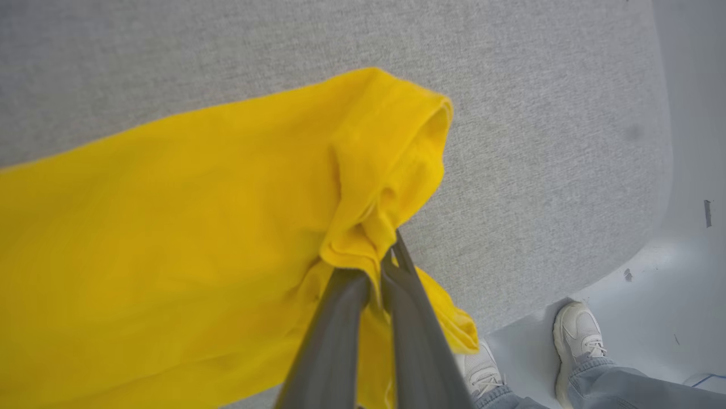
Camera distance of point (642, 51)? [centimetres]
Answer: About 17.3 centimetres from the camera.
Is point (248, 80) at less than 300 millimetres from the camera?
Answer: Yes.
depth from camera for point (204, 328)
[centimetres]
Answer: 11.5 centimetres from the camera.
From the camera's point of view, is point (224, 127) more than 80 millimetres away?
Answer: Yes.
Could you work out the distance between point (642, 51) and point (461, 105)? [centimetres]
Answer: Straight line: 14.3 centimetres.
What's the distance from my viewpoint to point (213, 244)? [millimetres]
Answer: Looks like 112 millimetres.
